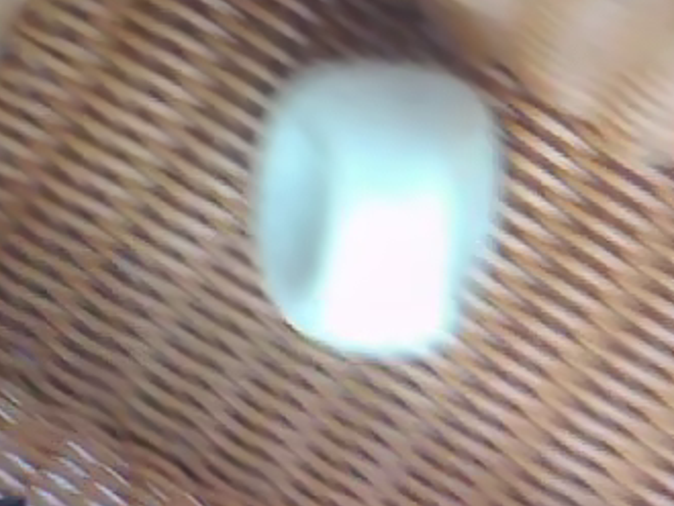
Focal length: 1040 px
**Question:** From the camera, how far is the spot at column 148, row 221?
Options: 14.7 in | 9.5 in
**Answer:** 9.5 in

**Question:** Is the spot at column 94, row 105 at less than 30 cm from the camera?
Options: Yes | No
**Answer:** Yes

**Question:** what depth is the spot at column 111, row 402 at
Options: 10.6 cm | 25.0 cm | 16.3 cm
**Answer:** 25.0 cm

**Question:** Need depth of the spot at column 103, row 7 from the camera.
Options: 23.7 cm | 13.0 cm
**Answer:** 23.7 cm

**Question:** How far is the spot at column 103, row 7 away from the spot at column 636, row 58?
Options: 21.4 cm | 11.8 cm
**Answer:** 11.8 cm

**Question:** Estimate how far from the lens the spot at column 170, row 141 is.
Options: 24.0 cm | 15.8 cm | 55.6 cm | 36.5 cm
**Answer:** 24.0 cm

